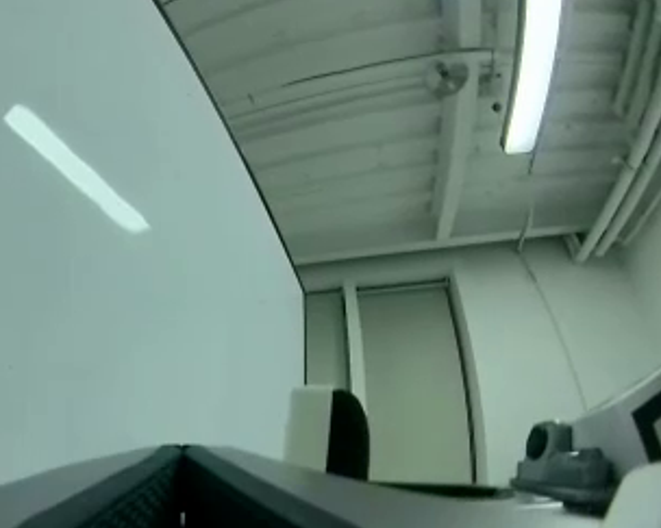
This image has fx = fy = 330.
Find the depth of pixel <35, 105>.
14.4 cm

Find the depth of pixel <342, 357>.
221.1 cm

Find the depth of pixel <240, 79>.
141.6 cm

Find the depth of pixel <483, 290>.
234.4 cm

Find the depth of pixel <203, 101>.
43.7 cm

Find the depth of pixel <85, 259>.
17.9 cm

